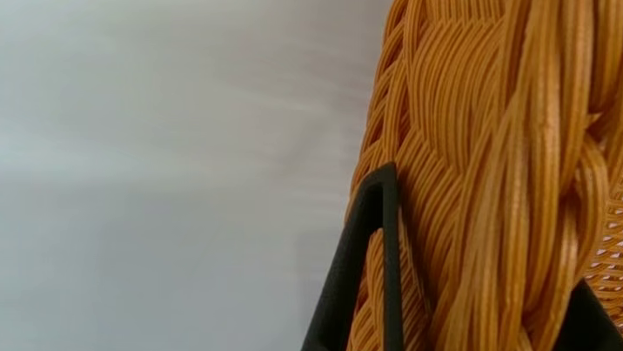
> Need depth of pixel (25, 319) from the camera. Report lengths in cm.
roughly 18.2 centimetres
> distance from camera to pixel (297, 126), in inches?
roughly 7.9 inches
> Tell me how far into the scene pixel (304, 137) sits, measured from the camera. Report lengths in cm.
roughly 20.3 centimetres
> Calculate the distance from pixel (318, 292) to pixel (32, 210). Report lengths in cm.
roughly 10.4 centimetres
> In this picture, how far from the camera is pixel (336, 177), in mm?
roughly 213 millimetres
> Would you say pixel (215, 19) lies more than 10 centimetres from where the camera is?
yes
